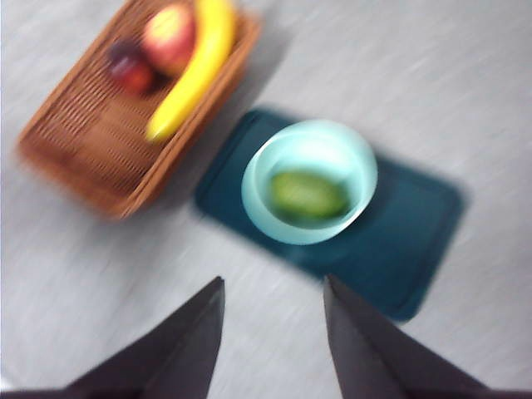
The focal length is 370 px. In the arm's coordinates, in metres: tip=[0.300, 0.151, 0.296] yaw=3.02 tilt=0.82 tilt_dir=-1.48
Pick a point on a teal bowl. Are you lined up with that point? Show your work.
Teal bowl: at (327, 149)
Spot straight below the gripper: (333, 342)
Error right in the image ~ 0.010 m
Error up in the image ~ 0.185 m
Image right, in the arm's axes = (cos(yaw), sin(yaw)) = (cos(3.02), sin(3.02)) = (-0.993, 0.121)
Image up, in the arm's axes = (-sin(yaw), cos(yaw)) = (-0.121, -0.993)
Move = error right * image right + error up * image up = 0.010 * (-0.993, 0.121) + 0.185 * (-0.121, -0.993) = (-0.032, -0.182) m
Target = tip + move = (0.300, 0.151) + (-0.032, -0.182) = (0.268, -0.031) m
Distance to move = sqrt((-0.032)**2 + (-0.182)**2) = 0.185 m
Lined up (within 0.02 m)? 0.185 >= 0.02, so no
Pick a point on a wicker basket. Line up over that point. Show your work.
Wicker basket: at (84, 137)
Spot straight below the gripper: (333, 342)
Error right in the image ~ -0.298 m
Error up in the image ~ 0.247 m
Image right, in the arm's axes = (cos(yaw), sin(yaw)) = (cos(3.02), sin(3.02)) = (-0.993, 0.121)
Image up, in the arm's axes = (-sin(yaw), cos(yaw)) = (-0.121, -0.993)
Move = error right * image right + error up * image up = -0.298 * (-0.993, 0.121) + 0.247 * (-0.121, -0.993) = (0.266, -0.281) m
Target = tip + move = (0.300, 0.151) + (0.266, -0.281) = (0.566, -0.130) m
Distance to move = sqrt(0.266**2 + (-0.281)**2) = 0.387 m
Lined up to begin with (within 0.02 m)? 0.387 >= 0.02, so no
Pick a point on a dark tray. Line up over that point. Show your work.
Dark tray: at (386, 255)
Spot straight below the gripper: (333, 342)
Error right in the image ~ 0.059 m
Error up in the image ~ 0.081 m
Image right, in the arm's axes = (cos(yaw), sin(yaw)) = (cos(3.02), sin(3.02)) = (-0.993, 0.121)
Image up, in the arm's axes = (-sin(yaw), cos(yaw)) = (-0.121, -0.993)
Move = error right * image right + error up * image up = 0.059 * (-0.993, 0.121) + 0.081 * (-0.121, -0.993) = (-0.068, -0.073) m
Target = tip + move = (0.300, 0.151) + (-0.068, -0.073) = (0.232, 0.078) m
Distance to move = sqrt((-0.068)**2 + (-0.073)**2) = 0.100 m
Lined up to begin with (within 0.02 m)? 0.100 >= 0.02, so no
